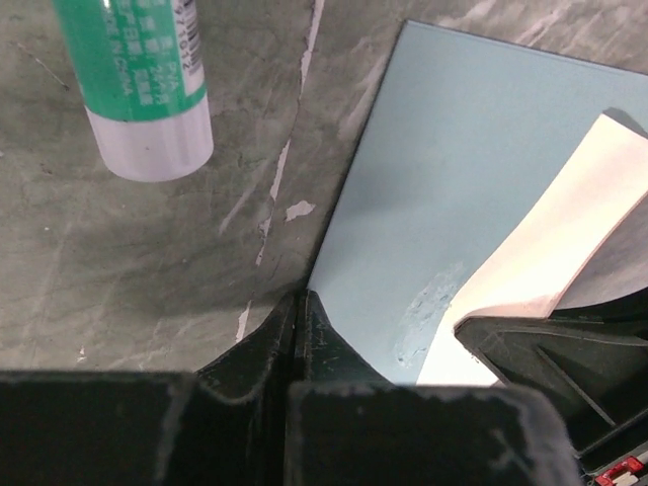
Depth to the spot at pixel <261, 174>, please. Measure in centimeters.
10.8 cm
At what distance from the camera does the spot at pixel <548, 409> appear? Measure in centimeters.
3.4 cm
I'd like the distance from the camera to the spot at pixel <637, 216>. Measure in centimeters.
24.0 cm
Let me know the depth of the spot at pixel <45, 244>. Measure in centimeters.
9.5 cm
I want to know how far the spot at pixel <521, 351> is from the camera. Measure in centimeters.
21.6 cm
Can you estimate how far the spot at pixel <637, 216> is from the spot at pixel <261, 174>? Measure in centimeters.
22.9 cm
